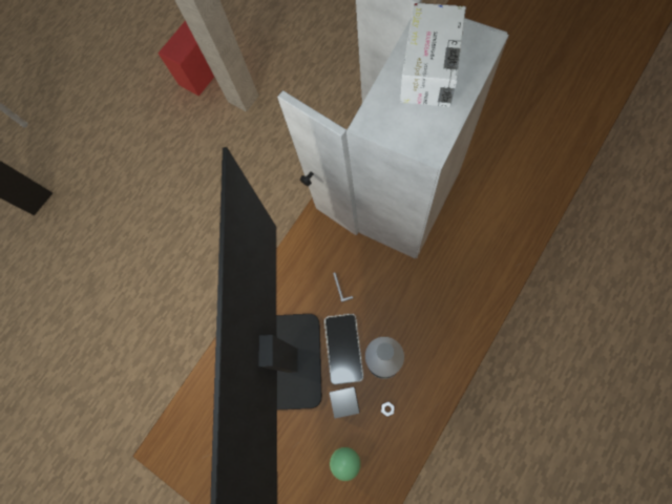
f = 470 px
- In this picture, how far from the camera is the monitor at (253,351)?
- 81.8 cm.
- Okay, how far behind the bottle at (384,356) does the ball at (344,463) sit?
- 17.3 cm.
- From where the camera stands, is pixel (387,84) or the block at (344,402) closer?
- Pixel (387,84).
- How far off is pixel (569,417) from whoever took this picture?
- 164.2 cm.
